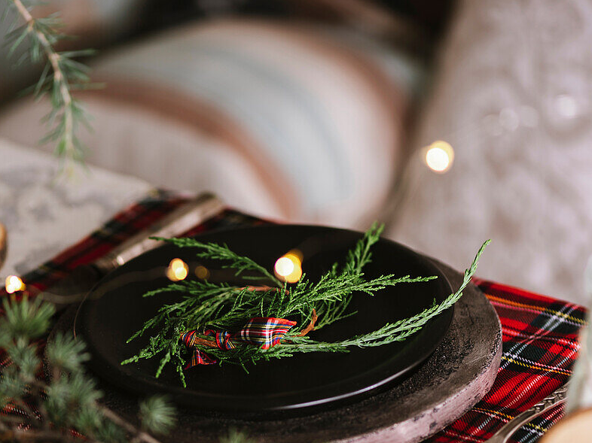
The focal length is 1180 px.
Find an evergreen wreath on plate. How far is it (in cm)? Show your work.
Position in the image: (273, 310)
Edges: (128, 339), (466, 285)
Size in the image = sqrt((466 - 128)^2 + (339 - 285)^2) = 342 px
Physical size: about 18.0 cm
Distance = focal length * physical size / size in the image = 1180 * 18.0 / 342 = 62.1 cm
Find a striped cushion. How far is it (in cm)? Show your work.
Position in the image: (249, 116)
Edges: (1, 116), (401, 125)
Size in the image = sqrt((401 - 1)^2 + (125 - 116)^2) = 400 px
Physical size: about 49.3 cm
Distance = focal length * physical size / size in the image = 1180 * 49.3 / 400 = 145.4 cm
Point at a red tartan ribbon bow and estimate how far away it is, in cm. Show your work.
Position in the image: (230, 339)
Edges: (187, 347), (295, 324)
Size in the image = sqrt((295 - 187)^2 + (347 - 324)^2) = 110 px
Physical size: about 5.5 cm
Distance = focal length * physical size / size in the image = 1180 * 5.5 / 110 = 59.0 cm
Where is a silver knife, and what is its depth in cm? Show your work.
Position in the image: (133, 248)
Edges: (47, 299), (218, 198)
Size in the image = sqrt((218 - 47)^2 + (299 - 198)^2) = 199 px
Physical size: about 12.3 cm
Distance = focal length * physical size / size in the image = 1180 * 12.3 / 199 = 72.9 cm
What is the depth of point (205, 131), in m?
1.355
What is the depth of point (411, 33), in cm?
163.9
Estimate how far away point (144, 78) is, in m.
1.444
